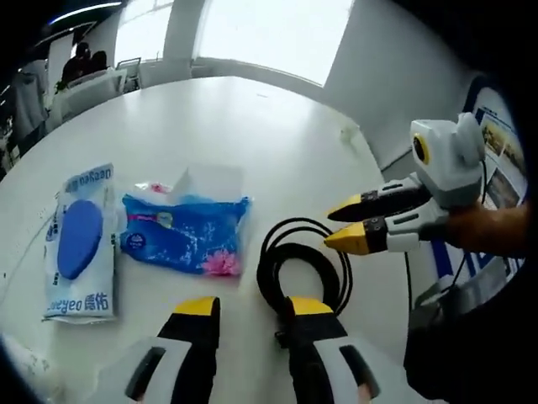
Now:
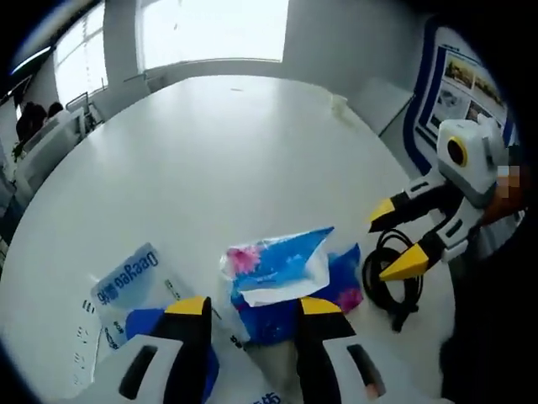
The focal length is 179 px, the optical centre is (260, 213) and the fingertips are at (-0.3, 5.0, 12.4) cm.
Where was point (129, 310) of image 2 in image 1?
[76, 199]
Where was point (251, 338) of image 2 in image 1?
[121, 240]
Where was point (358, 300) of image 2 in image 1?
[227, 268]
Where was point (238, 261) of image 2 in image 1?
[153, 190]
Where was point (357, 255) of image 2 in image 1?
[241, 213]
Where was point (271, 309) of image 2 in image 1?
[149, 226]
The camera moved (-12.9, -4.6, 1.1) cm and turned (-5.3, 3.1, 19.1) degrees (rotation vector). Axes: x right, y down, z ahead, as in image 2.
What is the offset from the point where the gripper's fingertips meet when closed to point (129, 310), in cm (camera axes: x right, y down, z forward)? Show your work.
Match in image 1: (76, 199)
Lens distortion: too large to triangulate
Estimated depth ≈ 13.0 cm
Right of the camera ≈ -13.8 cm
Down from the camera ≈ 10.1 cm
Offset = (right, down, depth) - fingertips = (-13.8, 10.1, 13.0) - (-0.3, 5.0, 12.4) = (-13.5, 5.1, 0.6) cm
Is that point where the fingertips would close? no
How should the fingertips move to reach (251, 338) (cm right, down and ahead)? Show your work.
Match in image 1: (121, 240)
Lens distortion: too large to triangulate
Estimated depth ≈ 13.3 cm
Right of the camera ≈ -0.8 cm
Down from the camera ≈ 11.2 cm
Offset = (right, down, depth) - fingertips = (-0.8, 11.2, 13.3) - (-0.3, 5.0, 12.4) = (-0.5, 6.2, 0.9) cm
Is that point where the fingertips would close? no
